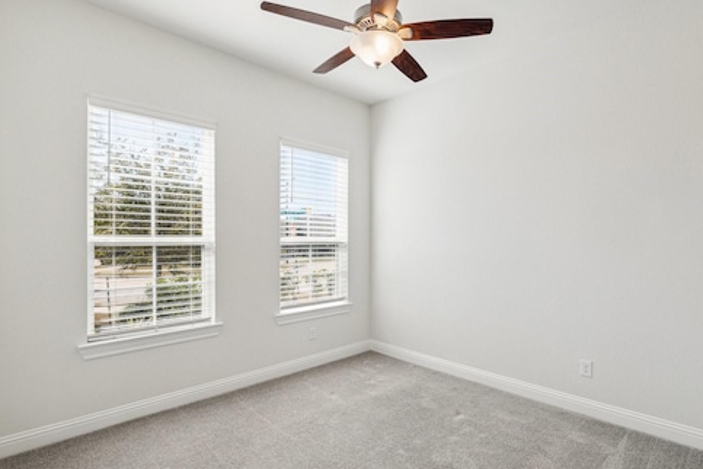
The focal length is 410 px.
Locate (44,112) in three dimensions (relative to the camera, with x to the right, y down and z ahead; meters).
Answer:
(-1.88, -0.75, 2.66)

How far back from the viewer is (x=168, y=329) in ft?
10.4

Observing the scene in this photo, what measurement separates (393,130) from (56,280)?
317 centimetres

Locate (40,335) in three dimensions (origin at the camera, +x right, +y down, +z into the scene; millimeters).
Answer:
(-1895, 620, 2646)

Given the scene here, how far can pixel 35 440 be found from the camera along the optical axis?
2618 mm

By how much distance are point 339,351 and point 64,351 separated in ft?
7.76

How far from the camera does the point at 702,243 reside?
2.33 metres

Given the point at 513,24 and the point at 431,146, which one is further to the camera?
the point at 431,146

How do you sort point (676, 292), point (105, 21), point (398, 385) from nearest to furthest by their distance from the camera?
point (676, 292), point (105, 21), point (398, 385)

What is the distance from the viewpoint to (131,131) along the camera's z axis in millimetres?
3007

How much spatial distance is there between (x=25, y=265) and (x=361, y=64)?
9.22ft

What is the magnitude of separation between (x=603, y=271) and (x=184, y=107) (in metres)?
3.36

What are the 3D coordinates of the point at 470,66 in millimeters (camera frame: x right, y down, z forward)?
(1075, -1501, 3556)

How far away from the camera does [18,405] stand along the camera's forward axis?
102 inches

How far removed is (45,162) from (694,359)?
420 centimetres

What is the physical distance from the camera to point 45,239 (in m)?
2.67

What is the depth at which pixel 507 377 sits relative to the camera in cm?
335

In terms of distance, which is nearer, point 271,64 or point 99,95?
point 99,95

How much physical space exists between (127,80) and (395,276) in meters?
2.90

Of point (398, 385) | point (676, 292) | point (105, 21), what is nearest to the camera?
point (676, 292)

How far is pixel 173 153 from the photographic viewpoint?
3.20 m

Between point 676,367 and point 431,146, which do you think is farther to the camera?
point 431,146

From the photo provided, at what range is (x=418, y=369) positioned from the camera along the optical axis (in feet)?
13.0
